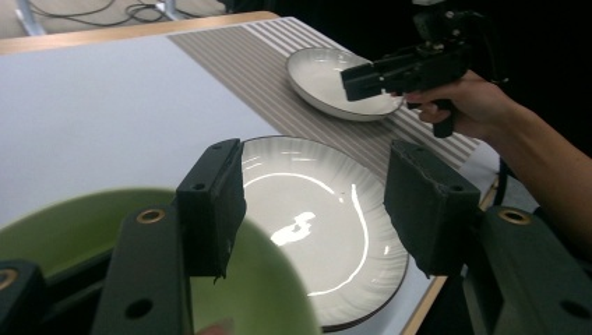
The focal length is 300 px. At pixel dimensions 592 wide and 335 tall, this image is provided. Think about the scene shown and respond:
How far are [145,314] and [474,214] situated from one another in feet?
0.248

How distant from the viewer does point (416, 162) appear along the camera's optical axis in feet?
0.295

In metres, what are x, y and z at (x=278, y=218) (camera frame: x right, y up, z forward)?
(-0.014, -0.046, 0.270)

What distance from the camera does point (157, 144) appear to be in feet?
1.026

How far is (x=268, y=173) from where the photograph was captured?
0.299 m

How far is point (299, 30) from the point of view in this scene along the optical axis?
2.026ft

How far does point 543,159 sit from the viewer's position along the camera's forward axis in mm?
334

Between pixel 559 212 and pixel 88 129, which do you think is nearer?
pixel 88 129

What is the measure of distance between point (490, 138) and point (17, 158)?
48.6cm

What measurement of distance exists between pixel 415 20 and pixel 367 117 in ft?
0.404

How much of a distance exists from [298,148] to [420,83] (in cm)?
14.5

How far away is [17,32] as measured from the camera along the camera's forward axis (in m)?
1.456

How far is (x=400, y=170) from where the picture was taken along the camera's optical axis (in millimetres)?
96

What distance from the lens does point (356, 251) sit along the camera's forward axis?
265 millimetres

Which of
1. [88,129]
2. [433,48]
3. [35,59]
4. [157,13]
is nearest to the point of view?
[88,129]

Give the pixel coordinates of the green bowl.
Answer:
(84, 231)

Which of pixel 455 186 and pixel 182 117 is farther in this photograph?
pixel 182 117

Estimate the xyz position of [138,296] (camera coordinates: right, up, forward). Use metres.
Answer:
(-0.026, -0.022, 0.050)
